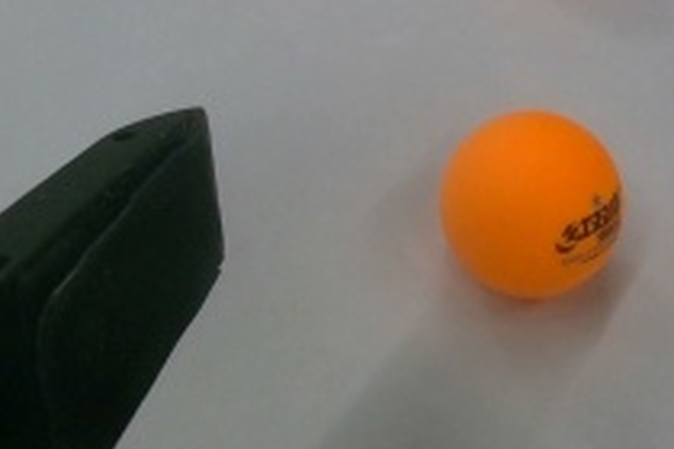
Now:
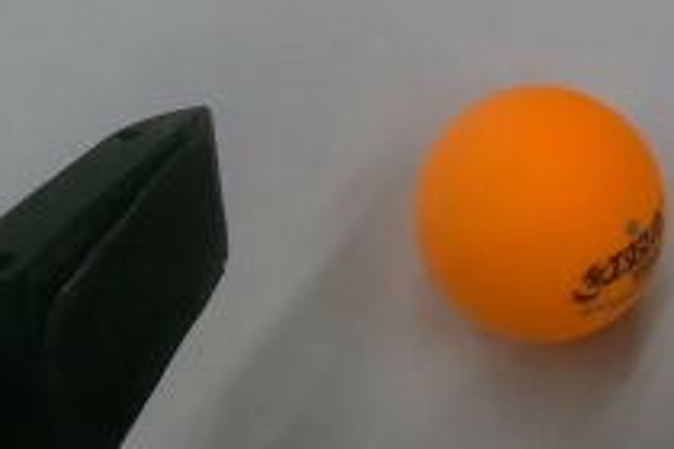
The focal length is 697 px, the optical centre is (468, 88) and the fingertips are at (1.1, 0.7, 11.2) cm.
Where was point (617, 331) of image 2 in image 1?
[590, 300]
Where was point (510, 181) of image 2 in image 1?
[509, 166]
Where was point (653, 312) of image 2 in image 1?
[618, 290]
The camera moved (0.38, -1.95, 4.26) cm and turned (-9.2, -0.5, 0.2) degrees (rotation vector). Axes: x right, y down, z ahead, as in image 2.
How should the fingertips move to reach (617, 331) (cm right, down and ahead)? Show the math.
In image 1: (590, 300)
Lens distortion: small
With the camera's turn undone = (590, 300) rotated by (9.2, 0.5, -0.2) degrees = (592, 182)
Disparity in y = 182 - 331 = -149 px
Pixels from centre = 182 - 88 = 94 px
Depth = (focal length * move down - pixels from centre * move ahead) / disparity = (697 * (-1.95) - 94 * 4.26) / (-149) = (-1359.15 - 400.44) / (-149) = -1759.59 / (-149) = 11.8 cm
Right of the camera = (x - centre x) * depth / focal length = (617 - 468) * 11.8 / 697 = 2.5 cm
Down from the camera = (y - centre y) * depth / focal length = (331 - 88) * 11.8 / 697 = 4.1 cm
From the fingertips = (right, down, depth) - fingertips = (2.5, 4.1, 11.8) - (1.1, 0.7, 11.2) = (1.4, 3.4, 0.6) cm
Between the fingers? no
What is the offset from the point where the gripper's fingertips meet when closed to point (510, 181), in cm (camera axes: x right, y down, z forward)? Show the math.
In image 1: (509, 166)
Lens distortion: small
With the camera's turn undone = (509, 166) rotated by (9.2, 0.5, -0.2) degrees = (515, 54)
Disparity in y = 54 - 181 = -127 px
Pixels from centre = 54 - 88 = -34 px
Depth = (focal length * move down - pixels from centre * move ahead) / disparity = (697 * (-1.95) - (-34) * 4.26) / (-127) = (-1359.15 - (-144.84)) / (-127) = -1214.31 / (-127) = 9.6 cm
Right of the camera = (x - centre x) * depth / focal length = (510 - 468) * 9.6 / 697 = 0.6 cm
Down from the camera = (y - centre y) * depth / focal length = (181 - 88) * 9.6 / 697 = 1.3 cm
From the fingertips = (right, down, depth) - fingertips = (0.6, 1.3, 9.6) - (1.1, 0.7, 11.2) = (-0.5, 0.6, -1.6) cm
Between the fingers? yes
